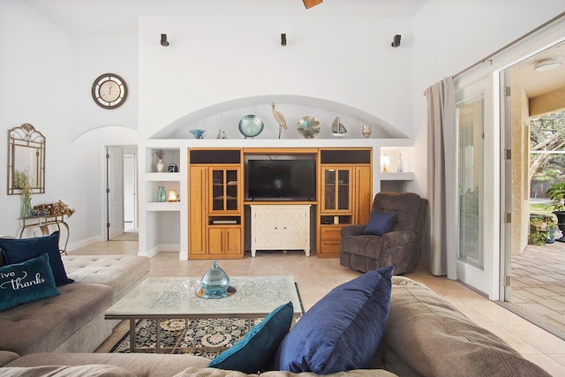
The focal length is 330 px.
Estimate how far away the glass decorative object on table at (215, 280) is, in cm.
228.7
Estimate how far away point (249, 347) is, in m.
1.036
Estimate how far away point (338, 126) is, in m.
5.344
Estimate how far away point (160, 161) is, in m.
5.355
